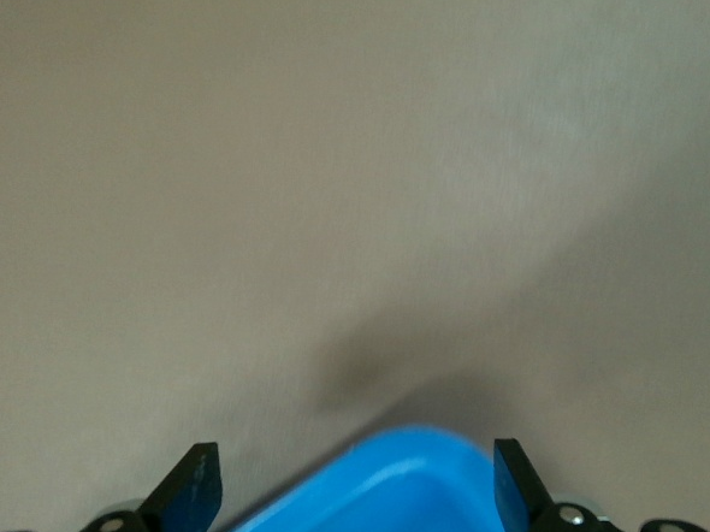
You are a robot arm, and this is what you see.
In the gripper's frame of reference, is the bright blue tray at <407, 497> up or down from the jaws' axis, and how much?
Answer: It's 3.2 cm down.
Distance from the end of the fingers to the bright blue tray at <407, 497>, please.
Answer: 4.3 cm in a straight line.
